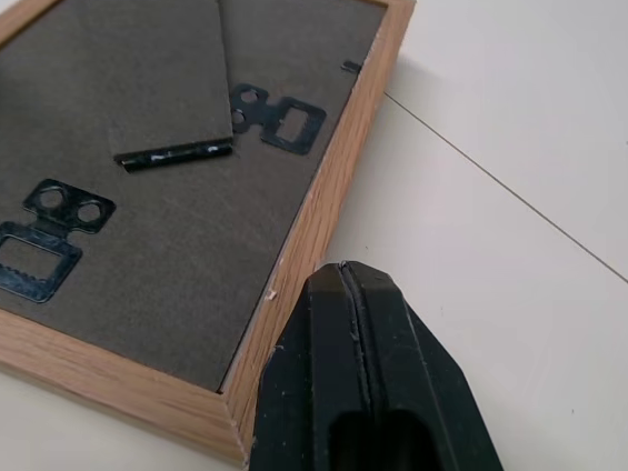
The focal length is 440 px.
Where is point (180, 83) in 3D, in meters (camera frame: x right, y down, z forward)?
(-0.042, -0.048, 0.137)

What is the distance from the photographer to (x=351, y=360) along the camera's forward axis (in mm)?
63

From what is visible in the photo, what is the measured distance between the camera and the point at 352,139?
0.139m

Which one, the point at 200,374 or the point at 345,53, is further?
the point at 345,53

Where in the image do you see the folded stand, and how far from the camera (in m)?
(160, 61), 0.141 m

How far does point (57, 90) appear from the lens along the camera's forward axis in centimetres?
13.4

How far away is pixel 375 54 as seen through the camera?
0.545 feet

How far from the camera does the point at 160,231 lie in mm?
112

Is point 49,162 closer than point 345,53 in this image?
Yes

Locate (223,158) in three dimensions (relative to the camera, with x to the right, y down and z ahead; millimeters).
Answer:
(-27, -23, 129)

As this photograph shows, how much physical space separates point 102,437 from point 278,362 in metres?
0.068

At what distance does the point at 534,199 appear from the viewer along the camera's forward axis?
0.183m

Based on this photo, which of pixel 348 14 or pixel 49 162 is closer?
pixel 49 162

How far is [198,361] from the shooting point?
0.309ft

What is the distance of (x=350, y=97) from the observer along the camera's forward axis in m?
0.150

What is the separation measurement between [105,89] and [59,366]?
0.087 m

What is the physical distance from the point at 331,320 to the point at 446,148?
0.472 feet
